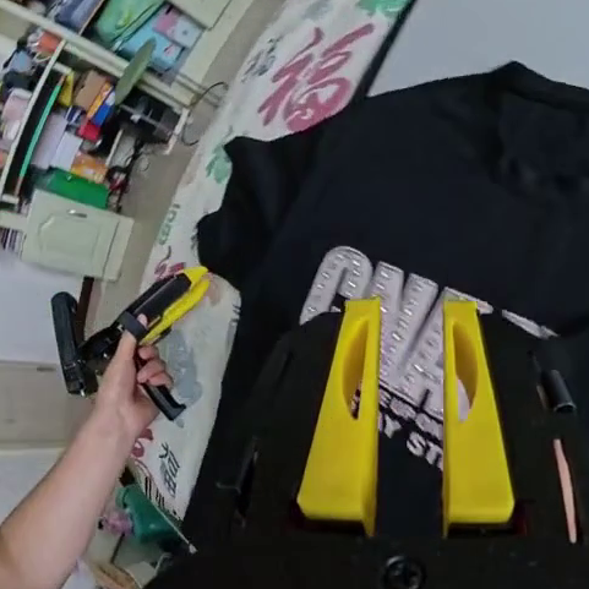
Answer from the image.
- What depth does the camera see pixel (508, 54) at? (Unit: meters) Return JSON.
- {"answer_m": 0.401}
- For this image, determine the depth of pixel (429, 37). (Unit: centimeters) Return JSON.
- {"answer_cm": 52.4}
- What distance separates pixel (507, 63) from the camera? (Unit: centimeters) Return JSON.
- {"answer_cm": 39.0}
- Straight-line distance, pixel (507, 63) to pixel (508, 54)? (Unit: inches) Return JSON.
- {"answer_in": 1.4}
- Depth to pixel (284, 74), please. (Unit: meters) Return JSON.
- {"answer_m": 0.841}
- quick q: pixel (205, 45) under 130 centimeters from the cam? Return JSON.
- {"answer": false}
